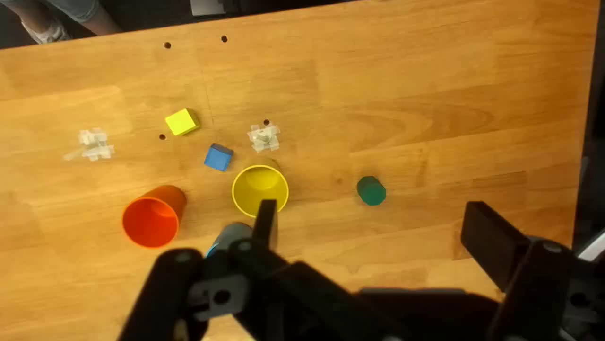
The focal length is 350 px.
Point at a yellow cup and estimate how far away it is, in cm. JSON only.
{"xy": [259, 183], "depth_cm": 56.1}
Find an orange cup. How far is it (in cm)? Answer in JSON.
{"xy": [152, 214], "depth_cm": 54.8}
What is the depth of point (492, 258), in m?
0.136
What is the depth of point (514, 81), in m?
0.541
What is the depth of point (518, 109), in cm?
55.5
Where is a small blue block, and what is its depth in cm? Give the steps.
Pixel: (219, 154)
Endpoints: (214, 168), (223, 146)
Size in pixels = √((223 - 214)² + (168 - 146)²) = 24 px
Real size ≈ 3.5 cm
Distance = focal length × real size / size in pixels = 350 × 3.5 / 24 = 51.0 cm
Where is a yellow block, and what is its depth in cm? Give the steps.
Pixel: (181, 121)
Endpoints: (170, 128), (194, 116)
Size in pixels = √((194 - 170)² + (128 - 116)²) = 27 px
Real size ≈ 4.0 cm
Distance = focal length × real size / size in pixels = 350 × 4.0 / 27 = 51.9 cm
